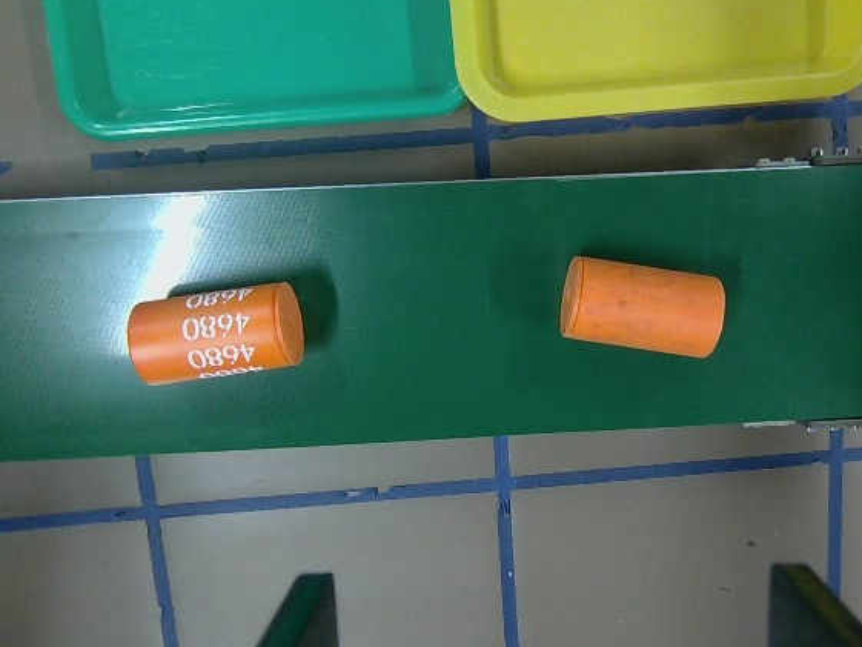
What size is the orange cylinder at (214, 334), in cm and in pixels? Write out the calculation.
Actual size ≈ 9.0 cm
Edge pixels: (130, 347), (302, 321)
Size in the image = sqrt((302 - 130)^2 + (347 - 321)^2) = 174 px
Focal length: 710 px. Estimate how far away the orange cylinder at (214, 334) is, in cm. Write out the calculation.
Distance from the camera = focal length * actual size / size in the image = 710 * 9.0 / 174 = 36.7 cm
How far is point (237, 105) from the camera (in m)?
0.448
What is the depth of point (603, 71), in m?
0.457
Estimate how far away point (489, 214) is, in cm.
40.2
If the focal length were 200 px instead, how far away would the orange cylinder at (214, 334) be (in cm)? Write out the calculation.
Distance from the camera = focal length * actual size / size in the image = 200 * 9.0 / 174 = 10.3 cm
